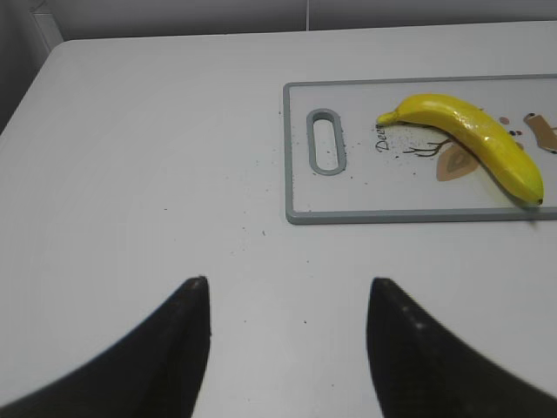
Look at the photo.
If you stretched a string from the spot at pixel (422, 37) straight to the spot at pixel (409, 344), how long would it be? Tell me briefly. They're about 634 mm apart.
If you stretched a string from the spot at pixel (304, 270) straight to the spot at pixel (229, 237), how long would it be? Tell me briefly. They're about 81 mm apart.
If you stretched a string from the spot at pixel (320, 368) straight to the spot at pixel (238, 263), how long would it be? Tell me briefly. They're about 118 mm apart.
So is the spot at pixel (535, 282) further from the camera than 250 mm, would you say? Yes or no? yes
